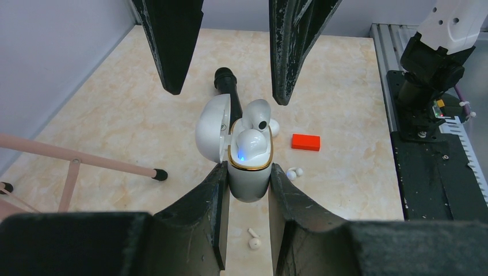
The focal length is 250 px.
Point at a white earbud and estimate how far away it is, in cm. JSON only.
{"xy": [256, 114], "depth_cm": 13.6}
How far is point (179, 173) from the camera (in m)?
0.443
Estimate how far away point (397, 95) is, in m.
0.511
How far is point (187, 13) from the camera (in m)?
0.155
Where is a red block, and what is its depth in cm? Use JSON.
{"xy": [304, 142], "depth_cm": 45.3}
